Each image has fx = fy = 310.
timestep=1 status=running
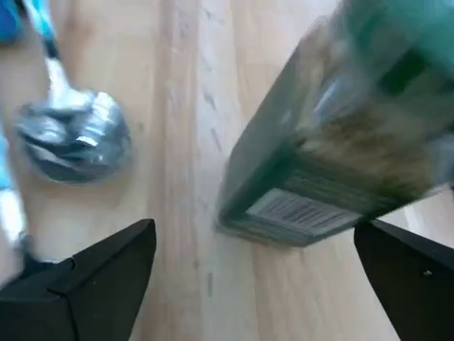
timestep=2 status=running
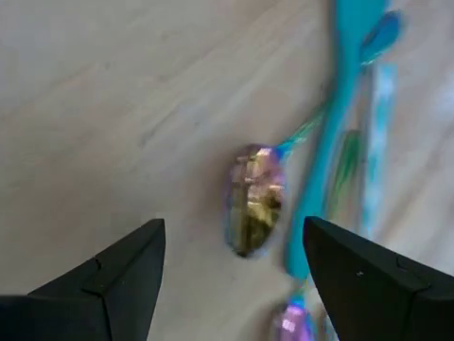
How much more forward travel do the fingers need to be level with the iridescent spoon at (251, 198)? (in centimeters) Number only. 0.7
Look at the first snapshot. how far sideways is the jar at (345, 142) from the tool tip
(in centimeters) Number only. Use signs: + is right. 1.7
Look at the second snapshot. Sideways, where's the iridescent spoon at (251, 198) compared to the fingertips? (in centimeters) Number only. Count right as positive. 0.8
